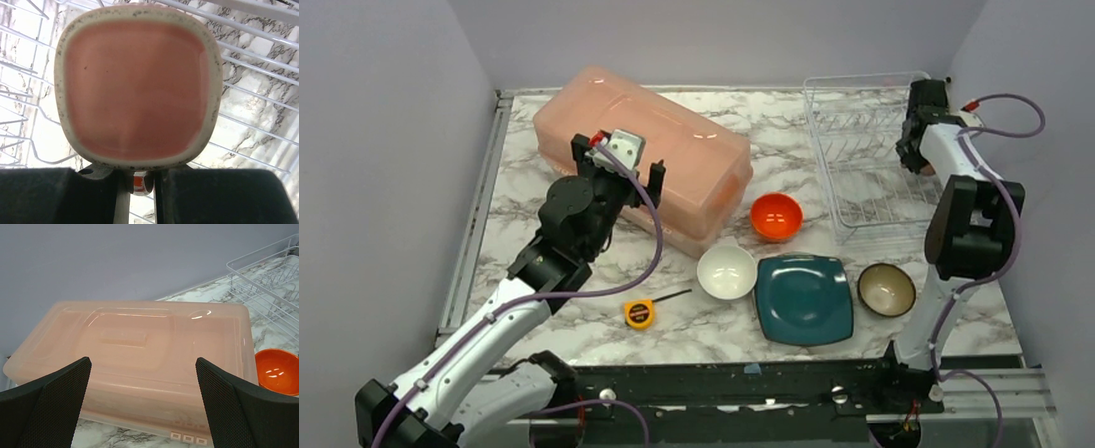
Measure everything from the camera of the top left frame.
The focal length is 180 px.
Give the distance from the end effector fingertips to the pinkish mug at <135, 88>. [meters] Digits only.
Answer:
0.08
